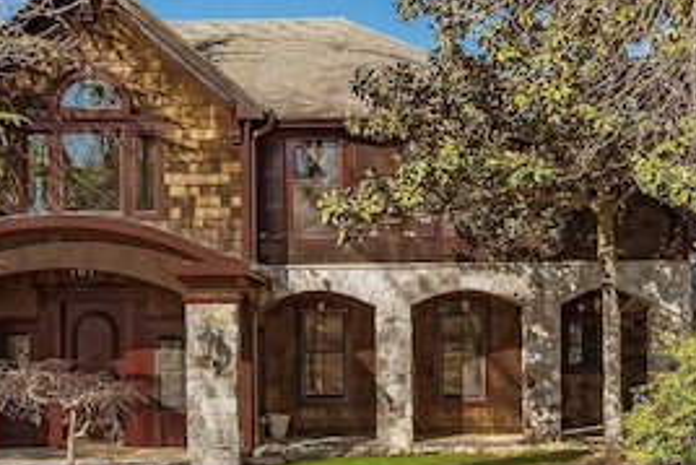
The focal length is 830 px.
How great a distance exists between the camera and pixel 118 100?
18473mm

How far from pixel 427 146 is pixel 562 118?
3.37 meters

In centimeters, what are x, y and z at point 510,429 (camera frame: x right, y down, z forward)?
(392, 475, 1938)

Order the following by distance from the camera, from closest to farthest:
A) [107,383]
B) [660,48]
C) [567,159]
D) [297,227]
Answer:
1. [660,48]
2. [107,383]
3. [567,159]
4. [297,227]

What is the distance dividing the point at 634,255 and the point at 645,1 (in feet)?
47.0

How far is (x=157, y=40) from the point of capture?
18288mm

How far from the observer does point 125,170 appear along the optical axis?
18.2 meters

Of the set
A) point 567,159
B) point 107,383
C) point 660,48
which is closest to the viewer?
point 660,48

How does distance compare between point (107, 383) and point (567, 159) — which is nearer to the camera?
point (107, 383)

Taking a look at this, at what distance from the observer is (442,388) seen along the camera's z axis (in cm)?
1967

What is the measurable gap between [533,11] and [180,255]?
1208 cm

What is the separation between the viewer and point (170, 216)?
1808cm

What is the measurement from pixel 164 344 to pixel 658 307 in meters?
10.8

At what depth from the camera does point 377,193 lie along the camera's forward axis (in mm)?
16322

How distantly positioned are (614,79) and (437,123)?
11326 mm

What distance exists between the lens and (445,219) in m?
18.2

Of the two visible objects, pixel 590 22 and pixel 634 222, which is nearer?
pixel 590 22

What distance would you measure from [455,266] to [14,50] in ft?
33.0

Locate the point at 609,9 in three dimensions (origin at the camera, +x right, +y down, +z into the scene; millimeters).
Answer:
(1418, -1201, 4487)

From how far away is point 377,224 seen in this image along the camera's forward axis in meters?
17.2

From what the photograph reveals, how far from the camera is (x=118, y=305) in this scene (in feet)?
61.3

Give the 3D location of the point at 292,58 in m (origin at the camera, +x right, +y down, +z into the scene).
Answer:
(-1.35, -4.40, 21.97)

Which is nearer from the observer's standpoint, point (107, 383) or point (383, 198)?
point (107, 383)
